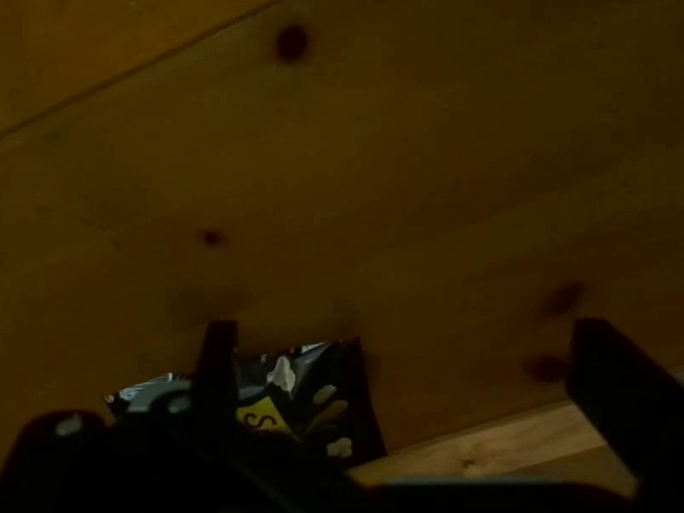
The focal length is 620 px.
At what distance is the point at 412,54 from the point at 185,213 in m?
0.15

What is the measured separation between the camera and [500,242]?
0.37 m

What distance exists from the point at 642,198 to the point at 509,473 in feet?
0.59

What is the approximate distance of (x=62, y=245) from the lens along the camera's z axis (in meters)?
0.36

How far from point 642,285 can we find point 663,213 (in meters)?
0.05

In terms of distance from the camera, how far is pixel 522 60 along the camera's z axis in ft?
1.06

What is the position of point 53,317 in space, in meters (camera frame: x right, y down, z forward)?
(-0.186, 0.039, 0.386)

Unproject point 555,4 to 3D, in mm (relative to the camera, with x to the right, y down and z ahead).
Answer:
(103, -122, 311)

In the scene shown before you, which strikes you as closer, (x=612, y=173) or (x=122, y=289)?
(x=612, y=173)

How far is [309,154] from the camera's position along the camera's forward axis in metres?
0.34

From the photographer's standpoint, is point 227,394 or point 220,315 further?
point 220,315

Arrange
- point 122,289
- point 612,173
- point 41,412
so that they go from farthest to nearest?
point 41,412 → point 122,289 → point 612,173

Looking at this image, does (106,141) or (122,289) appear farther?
(122,289)

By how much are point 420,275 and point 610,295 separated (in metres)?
0.11

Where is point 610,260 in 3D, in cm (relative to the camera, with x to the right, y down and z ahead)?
(15.5, 0.3, 37.5)

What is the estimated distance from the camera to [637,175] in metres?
0.35

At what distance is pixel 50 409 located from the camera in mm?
420

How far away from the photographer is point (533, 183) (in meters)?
0.35

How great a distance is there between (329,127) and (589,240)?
0.16m

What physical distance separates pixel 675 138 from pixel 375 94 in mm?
159

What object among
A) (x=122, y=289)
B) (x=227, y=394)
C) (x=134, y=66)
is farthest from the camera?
(x=122, y=289)

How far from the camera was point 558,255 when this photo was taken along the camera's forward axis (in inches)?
14.68

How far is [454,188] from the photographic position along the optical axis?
0.35 m
